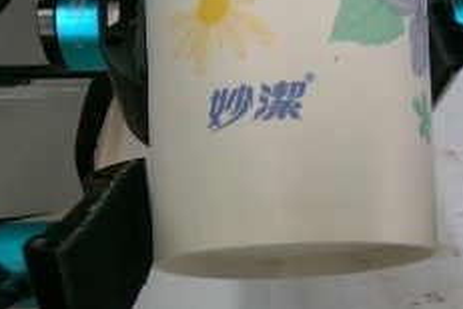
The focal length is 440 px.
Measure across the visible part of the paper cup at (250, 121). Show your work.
True size ≈ 5.9 cm
Edge pixels: (150, 124), (428, 118)
Size in pixels = √((428 − 150)² + (124 − 118)²) = 278 px
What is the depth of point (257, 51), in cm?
7.2
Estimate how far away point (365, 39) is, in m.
0.07
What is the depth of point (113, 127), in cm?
30.1
